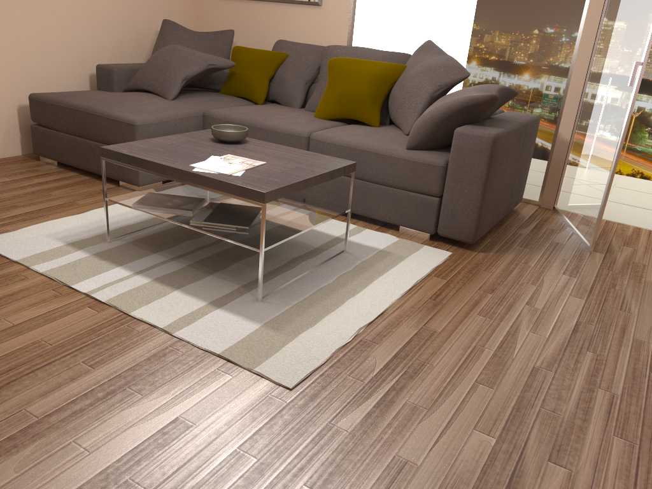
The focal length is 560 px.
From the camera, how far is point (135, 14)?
5.39 metres

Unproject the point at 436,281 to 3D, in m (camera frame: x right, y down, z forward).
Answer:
(0.62, 0.20, 3.14)

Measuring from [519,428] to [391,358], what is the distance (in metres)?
0.57

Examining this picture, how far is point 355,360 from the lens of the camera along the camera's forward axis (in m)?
2.34

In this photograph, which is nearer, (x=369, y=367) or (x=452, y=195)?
(x=369, y=367)

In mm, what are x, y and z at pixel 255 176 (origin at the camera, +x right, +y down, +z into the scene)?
(-342, -330, 2744)

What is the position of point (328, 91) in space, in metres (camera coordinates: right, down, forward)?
(0.02, -1.20, 4.41)

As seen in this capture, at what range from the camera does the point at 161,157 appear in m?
2.93

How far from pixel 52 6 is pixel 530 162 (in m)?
4.10

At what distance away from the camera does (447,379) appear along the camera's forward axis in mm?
2272

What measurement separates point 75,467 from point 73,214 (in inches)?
90.0

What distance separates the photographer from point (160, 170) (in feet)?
9.30

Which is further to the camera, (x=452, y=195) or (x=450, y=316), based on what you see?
(x=452, y=195)

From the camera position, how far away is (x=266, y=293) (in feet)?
9.25

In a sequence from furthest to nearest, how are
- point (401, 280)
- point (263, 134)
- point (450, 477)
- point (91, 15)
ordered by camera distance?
point (91, 15)
point (263, 134)
point (401, 280)
point (450, 477)

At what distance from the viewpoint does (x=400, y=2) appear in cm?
487

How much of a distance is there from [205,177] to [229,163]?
245 mm

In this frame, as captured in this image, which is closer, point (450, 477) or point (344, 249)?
point (450, 477)

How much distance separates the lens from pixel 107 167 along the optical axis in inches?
166

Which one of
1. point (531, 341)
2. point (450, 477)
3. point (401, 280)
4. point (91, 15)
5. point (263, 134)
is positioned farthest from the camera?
point (91, 15)

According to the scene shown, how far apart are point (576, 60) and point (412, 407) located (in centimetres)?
333

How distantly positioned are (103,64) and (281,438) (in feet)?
13.7

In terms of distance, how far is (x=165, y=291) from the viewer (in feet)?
8.99
